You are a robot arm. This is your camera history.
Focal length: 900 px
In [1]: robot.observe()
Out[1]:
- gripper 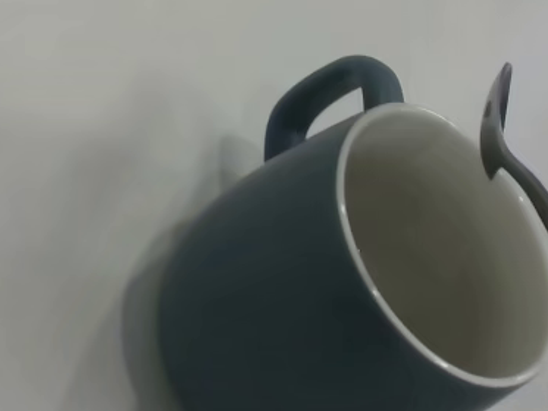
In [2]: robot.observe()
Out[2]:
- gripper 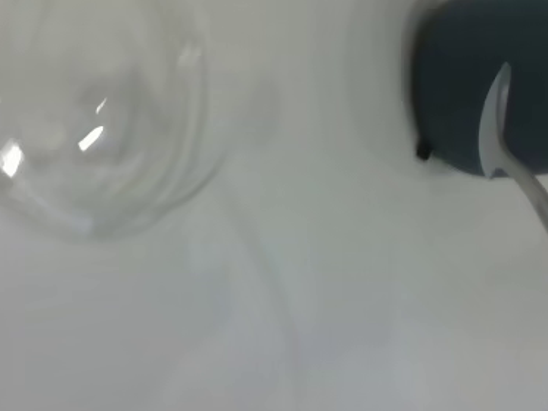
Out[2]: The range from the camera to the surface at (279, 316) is 34 centimetres.
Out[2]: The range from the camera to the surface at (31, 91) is 25 centimetres.
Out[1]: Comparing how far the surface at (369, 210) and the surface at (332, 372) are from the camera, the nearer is the surface at (332, 372).
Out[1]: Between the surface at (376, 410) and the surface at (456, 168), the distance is 8 centimetres.
